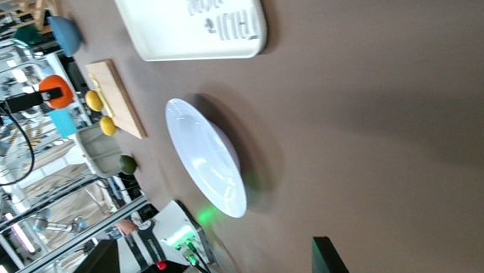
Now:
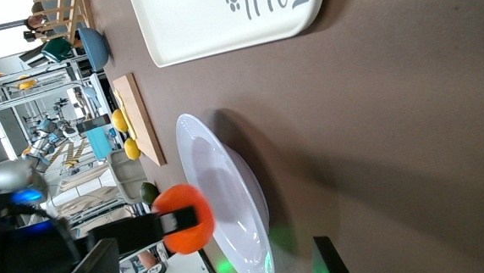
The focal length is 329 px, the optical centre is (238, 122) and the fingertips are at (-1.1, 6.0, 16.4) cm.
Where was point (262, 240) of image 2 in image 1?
[236, 182]
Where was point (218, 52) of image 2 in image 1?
[199, 58]
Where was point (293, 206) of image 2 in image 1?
[256, 156]
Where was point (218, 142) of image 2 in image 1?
[203, 118]
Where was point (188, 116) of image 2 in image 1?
[178, 100]
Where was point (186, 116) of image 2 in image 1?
[176, 100]
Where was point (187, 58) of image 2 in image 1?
[173, 58]
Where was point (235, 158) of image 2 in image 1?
[215, 128]
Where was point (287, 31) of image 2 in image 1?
[246, 54]
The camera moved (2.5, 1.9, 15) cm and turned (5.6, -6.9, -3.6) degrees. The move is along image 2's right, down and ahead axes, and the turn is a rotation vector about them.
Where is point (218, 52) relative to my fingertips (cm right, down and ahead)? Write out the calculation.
In image 1: (199, 58)
Lens distortion: small
With the camera's turn undone = (199, 58) rotated by (-5.6, 6.9, 3.6) degrees = (242, 90)
Disparity in y = 90 - 52 = 38 px
Pixels from centre = 90 - 122 = -32 px
Depth = (focal length * move down - pixels from centre * move ahead) / disparity = (329 * 1.9 - (-32) * 15) / 38 = (625.1 - (-480)) / 38 = 1105.1 / 38 = 29.1 cm
Right of the camera = (x - centre x) * depth / focal length = (218 - 238) * 29.1 / 329 = -1.8 cm
Down from the camera = (y - centre y) * depth / focal length = (52 - 122) * 29.1 / 329 = -6.2 cm
Offset = (right, down, depth) - fingertips = (-1.8, -6.2, 29.1) - (-1.1, 6.0, 16.4) = (-0.7, -12.2, 12.7) cm
Would closing now pinch that exact spot? no
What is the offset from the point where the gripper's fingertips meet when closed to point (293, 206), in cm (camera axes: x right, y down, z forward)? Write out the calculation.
In image 1: (256, 156)
Lens distortion: small
With the camera's turn undone = (256, 156) rotated by (-5.6, 6.9, 3.6) degrees = (294, 192)
Disparity in y = 192 - 206 = -14 px
Pixels from centre = 192 - 122 = 70 px
Depth = (focal length * move down - pixels from centre * move ahead) / disparity = (329 * 1.9 - 70 * 15) / (-14) = (625.1 - 1050) / (-14) = -424.9 / (-14) = 30.3 cm
Right of the camera = (x - centre x) * depth / focal length = (293 - 238) * 30.3 / 329 = 5.1 cm
Down from the camera = (y - centre y) * depth / focal length = (206 - 122) * 30.3 / 329 = 7.7 cm
Offset = (right, down, depth) - fingertips = (5.1, 7.7, 30.3) - (-1.1, 6.0, 16.4) = (6.2, 1.7, 13.9) cm
Would closing now pinch that exact spot? no
